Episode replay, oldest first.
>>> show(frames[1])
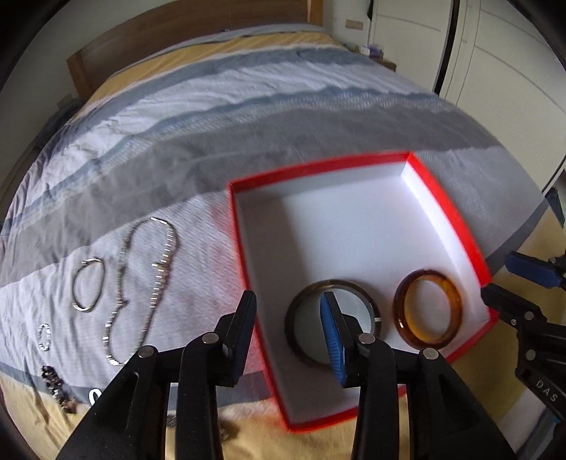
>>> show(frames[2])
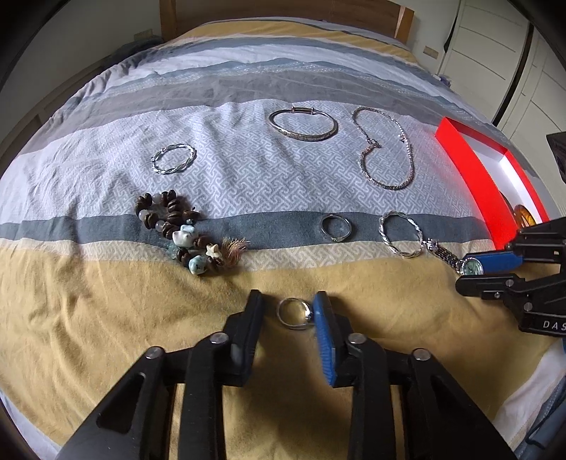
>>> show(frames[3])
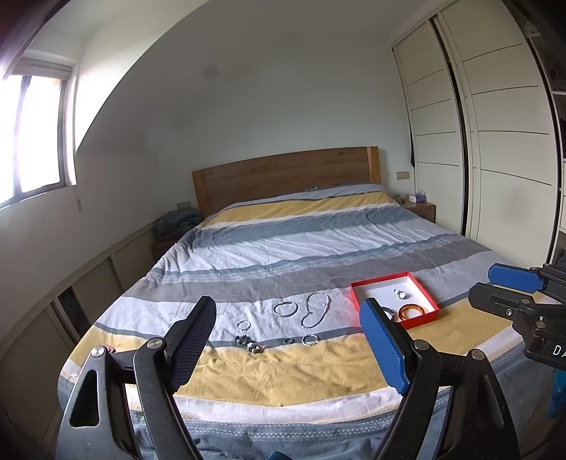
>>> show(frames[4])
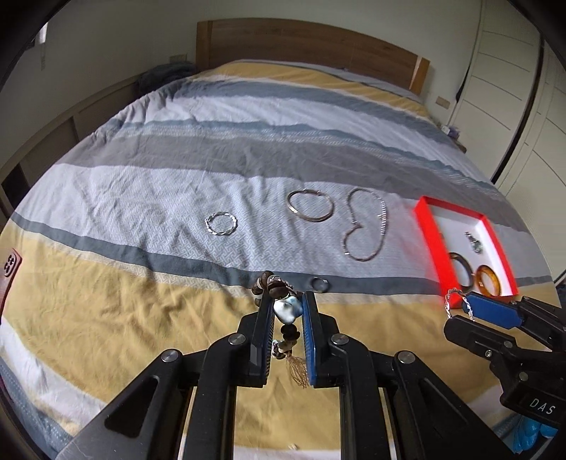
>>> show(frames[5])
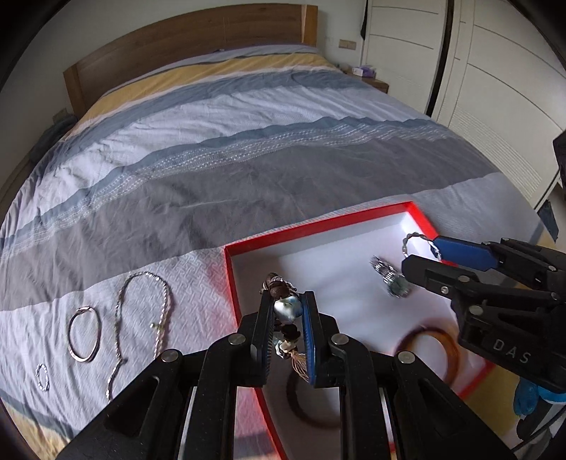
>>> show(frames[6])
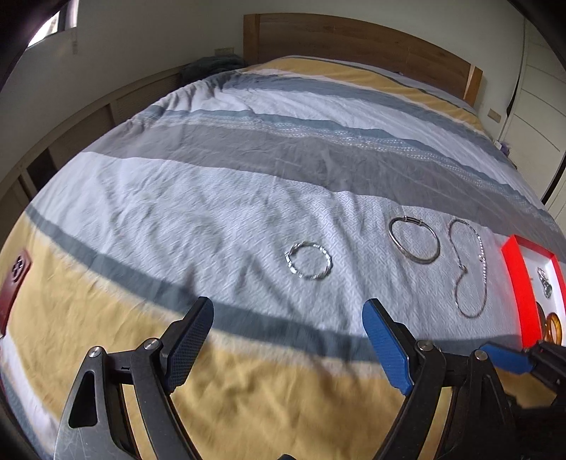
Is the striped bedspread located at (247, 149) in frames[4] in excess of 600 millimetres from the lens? no
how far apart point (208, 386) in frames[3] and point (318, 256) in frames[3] Straight line: 673 millimetres.
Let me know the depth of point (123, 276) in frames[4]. Maybe 201 millimetres.
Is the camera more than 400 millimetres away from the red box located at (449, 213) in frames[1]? no
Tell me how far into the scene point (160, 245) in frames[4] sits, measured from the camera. Its depth is about 241 millimetres.
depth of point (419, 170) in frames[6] The camera is 328 millimetres from point (419, 170) in frames[6].
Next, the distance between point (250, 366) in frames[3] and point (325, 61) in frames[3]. That's roughly 2561 millimetres.
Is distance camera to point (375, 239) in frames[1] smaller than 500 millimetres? yes
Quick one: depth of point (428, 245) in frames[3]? Its depth is about 847 millimetres.
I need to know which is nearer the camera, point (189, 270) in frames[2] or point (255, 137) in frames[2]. Point (189, 270) in frames[2].
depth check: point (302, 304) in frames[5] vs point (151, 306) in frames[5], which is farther That's point (151, 306) in frames[5].
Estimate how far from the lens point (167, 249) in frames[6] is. Estimated at 192 millimetres.
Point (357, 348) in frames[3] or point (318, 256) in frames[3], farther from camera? Point (318, 256) in frames[3] is further away.
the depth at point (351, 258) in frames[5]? Its depth is about 216 millimetres.
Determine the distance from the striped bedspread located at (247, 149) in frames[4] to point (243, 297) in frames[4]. Roughly 322 millimetres in a straight line.
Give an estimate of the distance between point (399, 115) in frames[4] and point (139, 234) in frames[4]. ~1229 millimetres
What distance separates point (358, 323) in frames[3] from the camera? 521 millimetres.
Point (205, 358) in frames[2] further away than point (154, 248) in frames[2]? no
